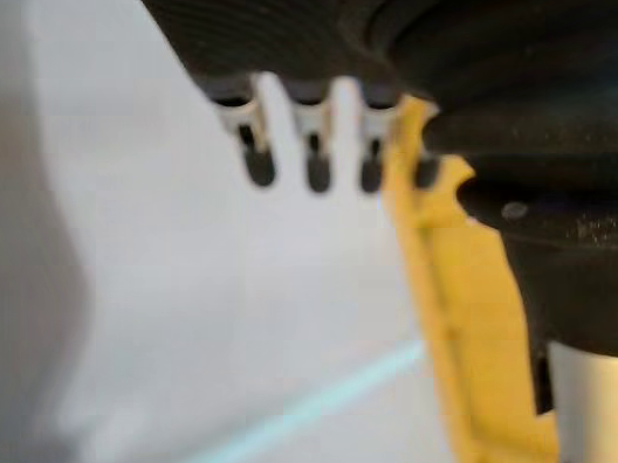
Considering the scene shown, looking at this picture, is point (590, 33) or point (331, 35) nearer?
point (590, 33)

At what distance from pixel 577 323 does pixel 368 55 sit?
7.1 cm

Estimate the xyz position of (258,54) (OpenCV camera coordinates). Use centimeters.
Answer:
(-1.0, -3.7, 7.9)

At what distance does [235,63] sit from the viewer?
83 millimetres

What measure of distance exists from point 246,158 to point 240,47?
8.8 cm

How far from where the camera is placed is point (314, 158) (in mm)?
165

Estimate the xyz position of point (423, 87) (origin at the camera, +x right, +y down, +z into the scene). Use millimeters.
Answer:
(20, -25, 63)

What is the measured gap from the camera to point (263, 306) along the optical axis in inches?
23.53

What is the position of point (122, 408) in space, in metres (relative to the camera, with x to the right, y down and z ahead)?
(-0.266, 0.254, 0.512)

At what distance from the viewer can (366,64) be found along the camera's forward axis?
91mm

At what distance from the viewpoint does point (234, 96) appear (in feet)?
0.396

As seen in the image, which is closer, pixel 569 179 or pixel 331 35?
pixel 569 179

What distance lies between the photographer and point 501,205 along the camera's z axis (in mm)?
60

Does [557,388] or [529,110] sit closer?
[529,110]

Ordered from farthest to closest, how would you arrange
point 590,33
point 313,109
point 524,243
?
1. point 313,109
2. point 524,243
3. point 590,33

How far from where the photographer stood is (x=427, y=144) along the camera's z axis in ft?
0.215

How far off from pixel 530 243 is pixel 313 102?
3.47 inches

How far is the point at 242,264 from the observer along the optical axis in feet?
1.943

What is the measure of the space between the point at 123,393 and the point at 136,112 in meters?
0.410

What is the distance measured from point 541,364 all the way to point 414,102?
6.03 inches

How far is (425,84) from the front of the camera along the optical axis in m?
0.062

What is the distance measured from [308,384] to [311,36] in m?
0.624

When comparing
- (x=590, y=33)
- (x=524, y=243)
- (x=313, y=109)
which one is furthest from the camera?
(x=313, y=109)
